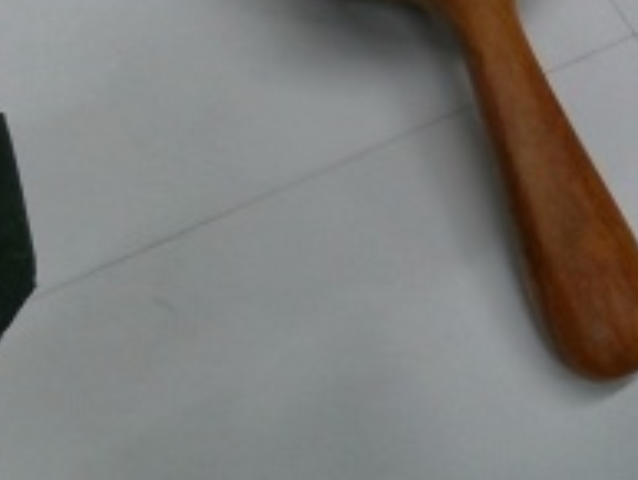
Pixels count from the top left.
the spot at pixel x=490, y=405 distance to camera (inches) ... 7.0
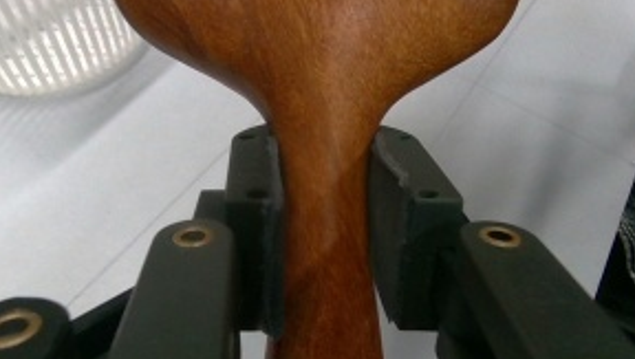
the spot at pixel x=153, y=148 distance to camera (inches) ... 10.3
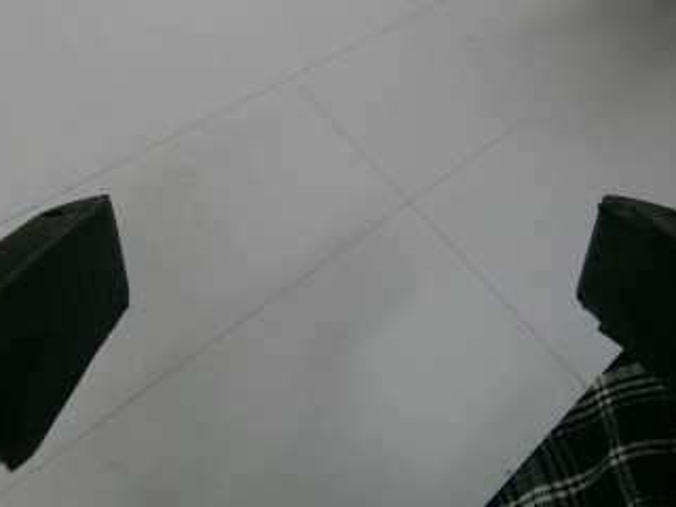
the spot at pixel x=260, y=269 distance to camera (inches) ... 7.6
